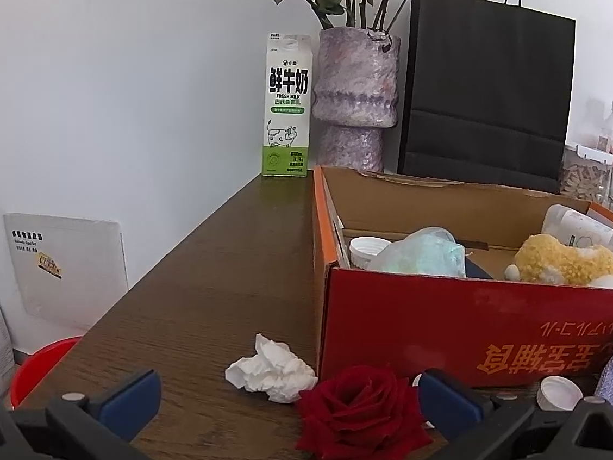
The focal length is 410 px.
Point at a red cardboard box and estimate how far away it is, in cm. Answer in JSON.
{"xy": [484, 333], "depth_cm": 18.7}
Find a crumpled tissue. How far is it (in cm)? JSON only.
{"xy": [269, 371], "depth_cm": 19.7}
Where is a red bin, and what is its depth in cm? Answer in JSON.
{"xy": [44, 360], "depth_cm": 85.2}
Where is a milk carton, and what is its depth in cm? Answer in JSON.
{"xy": [288, 107], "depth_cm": 58.9}
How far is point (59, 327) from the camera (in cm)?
105.3
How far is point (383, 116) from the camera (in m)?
0.56
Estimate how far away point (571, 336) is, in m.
0.19
